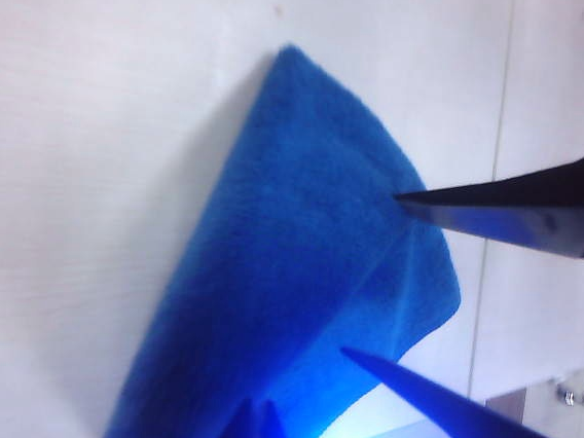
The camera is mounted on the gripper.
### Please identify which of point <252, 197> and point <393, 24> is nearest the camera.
The nearer one is point <252, 197>.

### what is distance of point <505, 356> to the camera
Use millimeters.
Its depth is about 338 mm.

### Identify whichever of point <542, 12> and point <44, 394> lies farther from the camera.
Point <542, 12> lies farther out.

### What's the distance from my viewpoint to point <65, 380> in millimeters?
Roughly 166 mm.

